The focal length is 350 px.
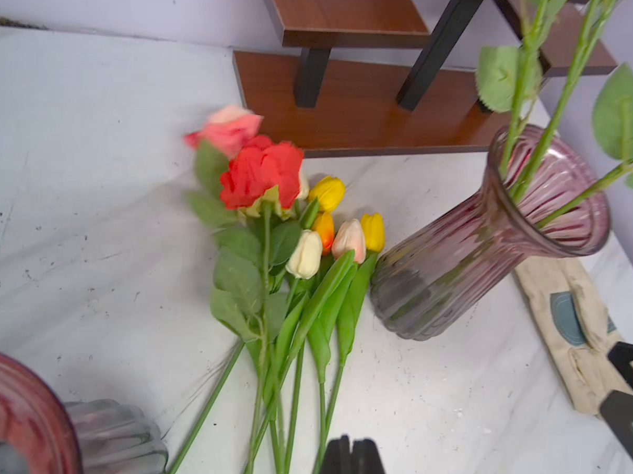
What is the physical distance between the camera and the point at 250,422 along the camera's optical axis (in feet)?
1.022

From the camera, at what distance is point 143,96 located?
0.439 meters

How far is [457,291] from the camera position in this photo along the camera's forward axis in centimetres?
28.2

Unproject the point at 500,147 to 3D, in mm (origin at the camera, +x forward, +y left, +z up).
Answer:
(228, -125, 56)

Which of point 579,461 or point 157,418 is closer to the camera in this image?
point 157,418

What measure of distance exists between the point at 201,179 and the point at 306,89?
0.572ft

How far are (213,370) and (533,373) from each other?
0.370 metres

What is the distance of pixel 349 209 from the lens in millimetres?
440

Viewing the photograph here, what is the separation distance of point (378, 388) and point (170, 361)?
19.8 cm

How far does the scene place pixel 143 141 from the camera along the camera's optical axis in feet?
1.355

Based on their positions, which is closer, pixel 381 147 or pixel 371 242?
pixel 371 242

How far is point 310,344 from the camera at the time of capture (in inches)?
13.49

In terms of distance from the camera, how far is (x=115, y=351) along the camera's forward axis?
1.034 feet

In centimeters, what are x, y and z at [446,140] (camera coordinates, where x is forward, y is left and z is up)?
(52.3, -19.9, 13.6)

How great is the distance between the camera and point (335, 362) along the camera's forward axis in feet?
1.152

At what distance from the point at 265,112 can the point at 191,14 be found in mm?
135

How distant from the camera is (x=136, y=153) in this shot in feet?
1.327

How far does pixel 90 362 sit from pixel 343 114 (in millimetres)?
382

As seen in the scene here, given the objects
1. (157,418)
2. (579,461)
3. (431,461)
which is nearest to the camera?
(157,418)

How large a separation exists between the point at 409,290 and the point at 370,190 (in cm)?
17.5

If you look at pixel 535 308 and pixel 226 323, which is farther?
pixel 535 308

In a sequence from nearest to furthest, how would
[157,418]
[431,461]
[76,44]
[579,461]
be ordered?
[157,418]
[431,461]
[579,461]
[76,44]

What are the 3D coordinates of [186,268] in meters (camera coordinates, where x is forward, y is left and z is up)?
(0.361, 0.125, -0.030)
